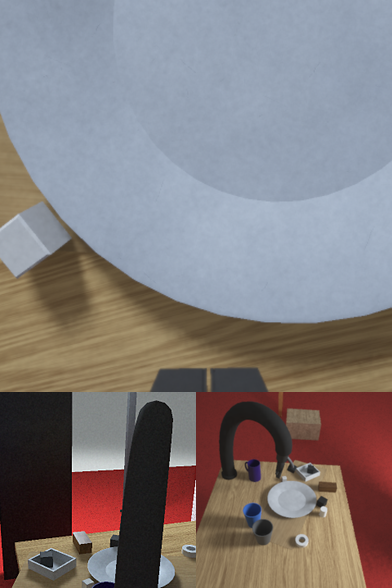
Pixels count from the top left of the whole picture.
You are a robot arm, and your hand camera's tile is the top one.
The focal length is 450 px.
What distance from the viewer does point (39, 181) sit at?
221 mm

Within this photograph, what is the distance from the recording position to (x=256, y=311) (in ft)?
0.717

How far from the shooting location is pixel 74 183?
0.223 m

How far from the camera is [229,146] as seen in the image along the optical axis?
0.709 ft

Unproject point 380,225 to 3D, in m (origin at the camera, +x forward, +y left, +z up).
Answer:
(0.206, -0.085, -0.013)

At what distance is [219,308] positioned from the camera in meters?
0.221

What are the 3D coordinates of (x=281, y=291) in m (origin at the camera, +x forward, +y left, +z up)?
(0.217, -0.041, -0.046)

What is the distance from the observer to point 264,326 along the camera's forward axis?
9.61 inches

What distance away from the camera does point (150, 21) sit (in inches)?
8.18

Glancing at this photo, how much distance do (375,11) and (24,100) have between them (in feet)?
0.532

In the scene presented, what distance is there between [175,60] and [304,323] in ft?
0.493

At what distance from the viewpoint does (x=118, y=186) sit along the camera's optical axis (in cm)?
22.4
